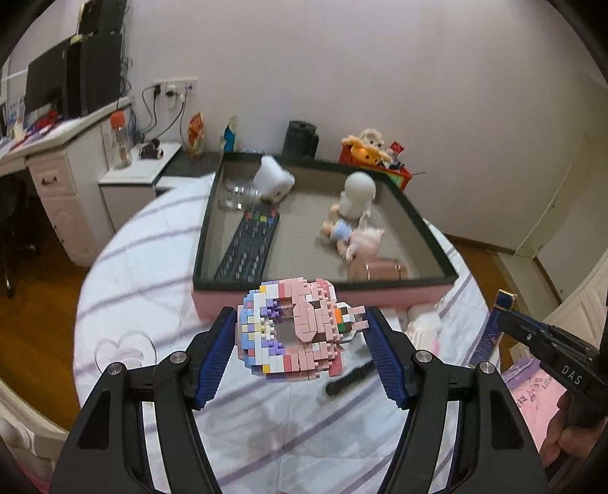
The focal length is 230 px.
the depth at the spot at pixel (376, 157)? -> roughly 92.5 centimetres
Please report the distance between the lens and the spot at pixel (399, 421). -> roughly 15.7 centimetres
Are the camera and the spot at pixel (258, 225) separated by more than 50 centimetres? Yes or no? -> no
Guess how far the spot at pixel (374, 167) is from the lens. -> roughly 96.7 centimetres
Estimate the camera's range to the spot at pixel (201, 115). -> roughly 93.5 centimetres
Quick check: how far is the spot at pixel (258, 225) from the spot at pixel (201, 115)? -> roughly 100.3 centimetres
